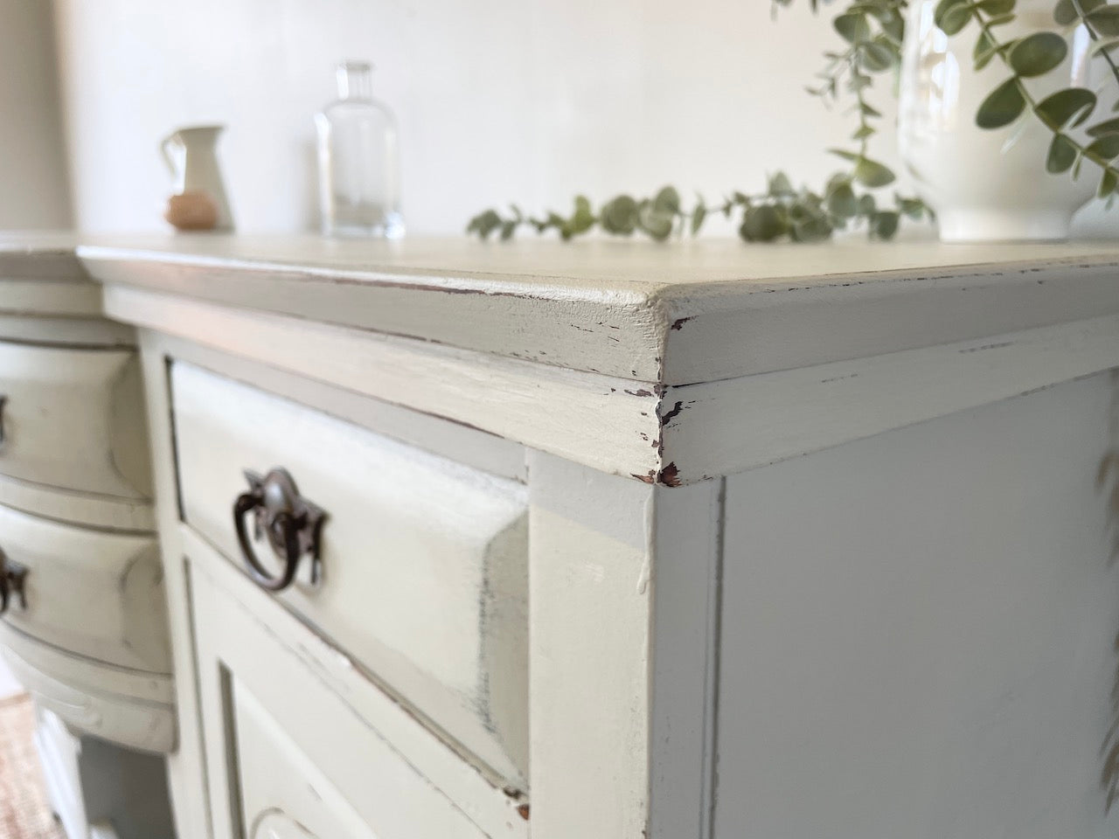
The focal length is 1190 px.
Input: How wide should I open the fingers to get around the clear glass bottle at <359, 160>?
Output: approximately 8.4 centimetres
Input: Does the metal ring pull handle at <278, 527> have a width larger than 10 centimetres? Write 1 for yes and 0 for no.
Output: 0
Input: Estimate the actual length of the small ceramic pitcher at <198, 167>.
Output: approximately 12.9 centimetres
